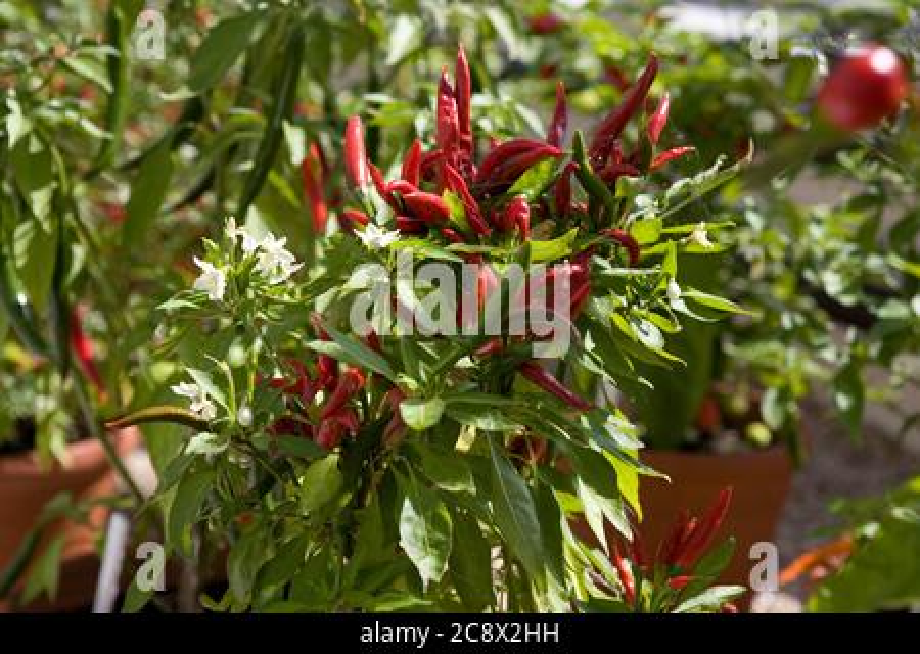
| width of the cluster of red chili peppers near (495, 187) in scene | 18.2 centimetres. |
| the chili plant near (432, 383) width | 33.8 centimetres. |
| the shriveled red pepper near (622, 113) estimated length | 5.9 centimetres. |
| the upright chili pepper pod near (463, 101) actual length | 5.4 centimetres. |
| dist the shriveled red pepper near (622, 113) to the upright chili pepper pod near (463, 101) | 7.8 centimetres. |
